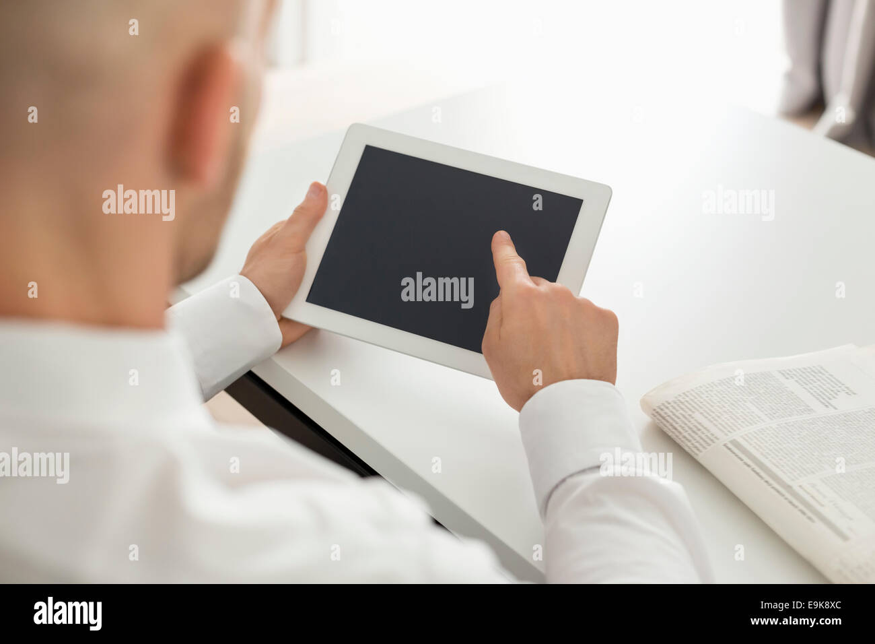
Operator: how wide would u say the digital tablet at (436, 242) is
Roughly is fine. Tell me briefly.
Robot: Roughly 21 centimetres.
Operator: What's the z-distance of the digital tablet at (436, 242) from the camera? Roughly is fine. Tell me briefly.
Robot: Close to 111 centimetres.
